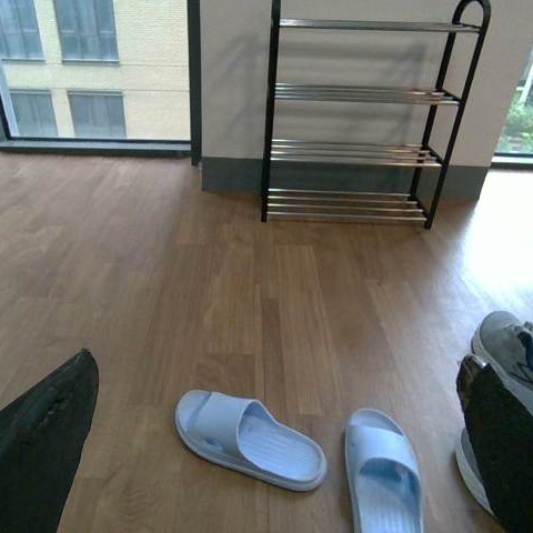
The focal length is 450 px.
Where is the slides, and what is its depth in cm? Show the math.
Position in the image: (250, 440)
Edges: (175, 409), (325, 465)
Apparent size = √((325 - 175)² + (465 - 409)²) = 160 px
True size ≈ 23.5 cm
Distance from the camera = focal length · true size / apparent size = 450 · 23.5 / 160 = 66.1 cm
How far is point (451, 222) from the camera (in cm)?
129.0
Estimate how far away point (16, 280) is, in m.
1.014
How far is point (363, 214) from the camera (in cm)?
133.4
